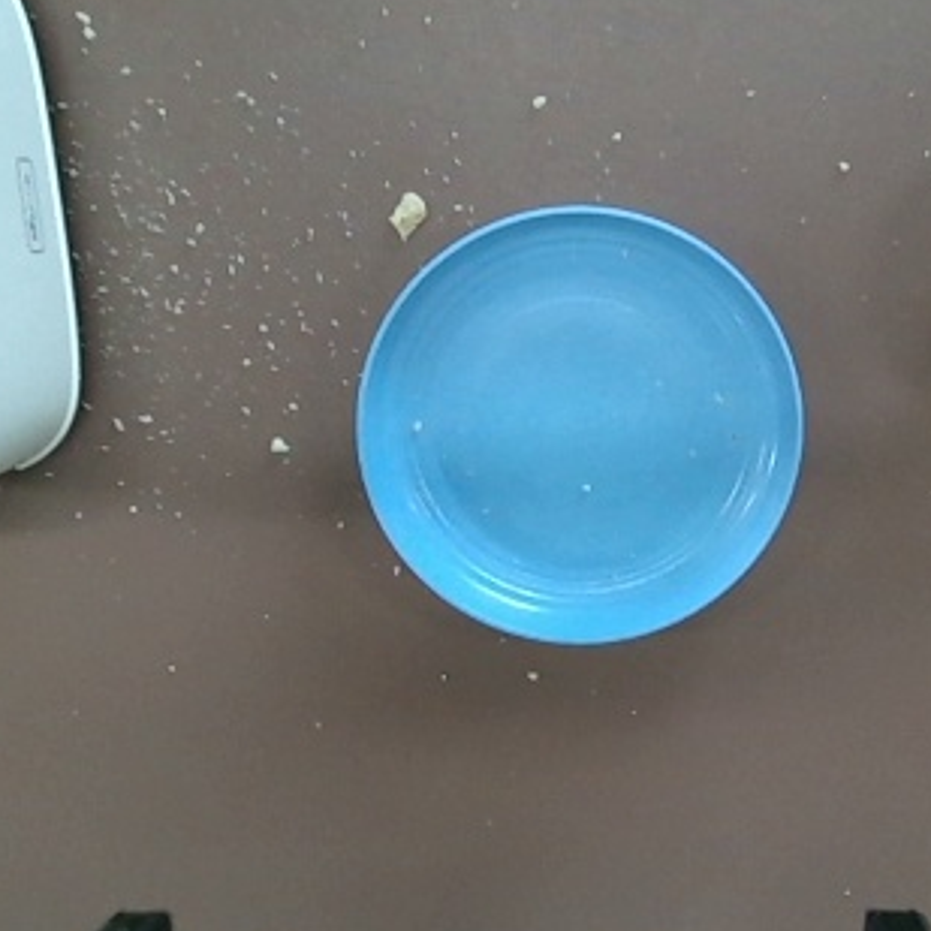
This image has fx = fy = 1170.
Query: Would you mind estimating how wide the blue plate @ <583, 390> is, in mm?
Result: 196 millimetres
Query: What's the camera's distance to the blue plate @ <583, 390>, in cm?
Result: 53.2 centimetres
